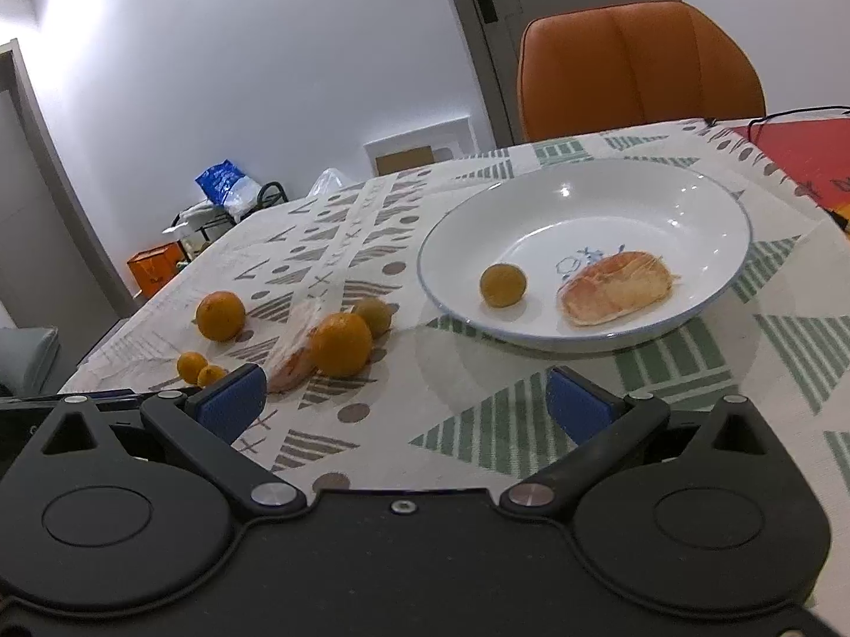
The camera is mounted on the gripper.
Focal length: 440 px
Would pushing the orange near (340, 343) to the left, as seen from the camera, move it toward the small yellow fruit near (503, 285)?
no
Should a centred tool travel away from or towards the right side of the frame to grab the white plate near (553, 221)?
towards
If the small yellow fruit near (503, 285) and the orange near (340, 343) were packed into a tray keeping their left-to-right order from the photo, which end would the small yellow fruit near (503, 285) go in, left or right?
right
